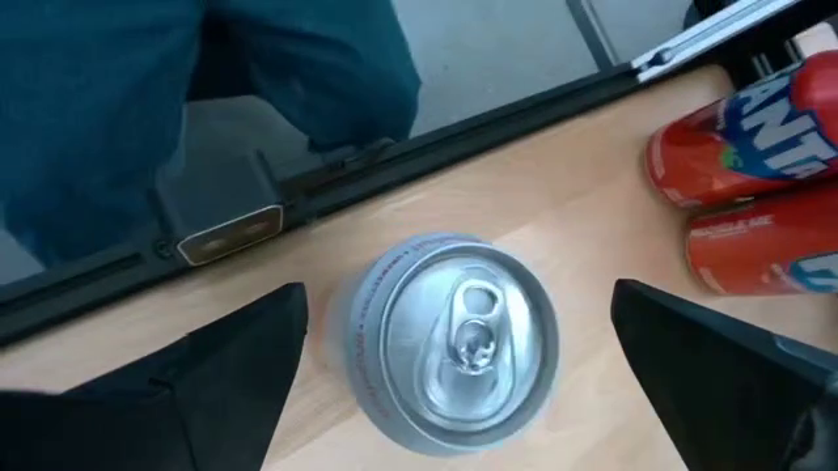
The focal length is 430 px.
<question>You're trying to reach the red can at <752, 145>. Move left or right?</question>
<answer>Right.</answer>
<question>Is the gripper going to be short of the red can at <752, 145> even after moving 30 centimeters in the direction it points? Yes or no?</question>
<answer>No.</answer>
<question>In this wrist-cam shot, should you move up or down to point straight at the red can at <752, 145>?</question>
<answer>Up.</answer>
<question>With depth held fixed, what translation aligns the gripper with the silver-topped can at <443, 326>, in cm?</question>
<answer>Left by 0 centimeters / down by 1 centimeter.</answer>
